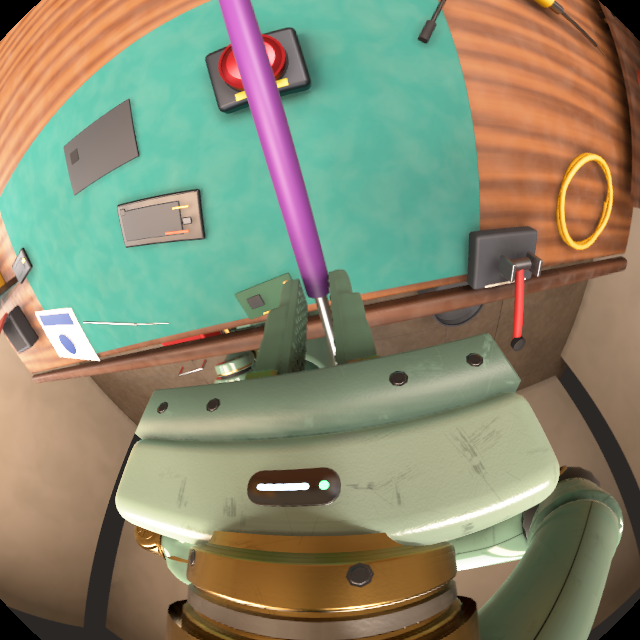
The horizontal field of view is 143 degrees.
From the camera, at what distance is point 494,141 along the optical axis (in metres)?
0.240

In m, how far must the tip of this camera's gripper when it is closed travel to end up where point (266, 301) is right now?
0.246

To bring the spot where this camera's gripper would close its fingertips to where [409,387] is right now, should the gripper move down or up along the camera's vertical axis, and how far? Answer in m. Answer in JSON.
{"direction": "down", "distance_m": 0.034}

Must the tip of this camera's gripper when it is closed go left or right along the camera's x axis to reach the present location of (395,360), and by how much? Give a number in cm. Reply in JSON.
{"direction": "right", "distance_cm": 2.1}

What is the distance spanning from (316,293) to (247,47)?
14.2 centimetres

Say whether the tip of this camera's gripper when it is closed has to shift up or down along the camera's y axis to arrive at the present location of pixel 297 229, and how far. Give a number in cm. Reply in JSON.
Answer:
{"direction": "up", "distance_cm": 2.8}

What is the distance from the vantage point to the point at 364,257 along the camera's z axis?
34.8cm

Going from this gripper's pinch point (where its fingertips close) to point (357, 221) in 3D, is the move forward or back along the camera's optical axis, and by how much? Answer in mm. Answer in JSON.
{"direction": "forward", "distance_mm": 166}

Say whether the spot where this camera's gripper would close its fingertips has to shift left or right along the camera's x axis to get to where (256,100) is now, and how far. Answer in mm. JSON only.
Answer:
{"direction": "left", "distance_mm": 28}

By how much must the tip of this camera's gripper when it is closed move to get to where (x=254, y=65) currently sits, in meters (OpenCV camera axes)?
(-0.029, -0.099, -0.078)

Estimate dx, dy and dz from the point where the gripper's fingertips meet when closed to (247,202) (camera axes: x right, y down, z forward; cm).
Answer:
(-9.3, -13.4, 14.8)

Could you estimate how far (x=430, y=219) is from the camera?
31.2cm

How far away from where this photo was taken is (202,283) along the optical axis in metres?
0.366

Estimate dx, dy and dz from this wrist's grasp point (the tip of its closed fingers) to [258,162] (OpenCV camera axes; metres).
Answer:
(-0.075, -0.177, 0.118)

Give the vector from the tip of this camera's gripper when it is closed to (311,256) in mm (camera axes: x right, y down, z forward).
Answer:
(-3, -16, -16)

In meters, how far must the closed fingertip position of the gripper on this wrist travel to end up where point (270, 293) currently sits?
0.237

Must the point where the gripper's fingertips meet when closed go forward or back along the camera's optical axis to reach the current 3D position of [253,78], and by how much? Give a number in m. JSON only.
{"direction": "back", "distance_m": 0.074}

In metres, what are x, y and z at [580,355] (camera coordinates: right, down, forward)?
(2.171, 0.296, 1.322)
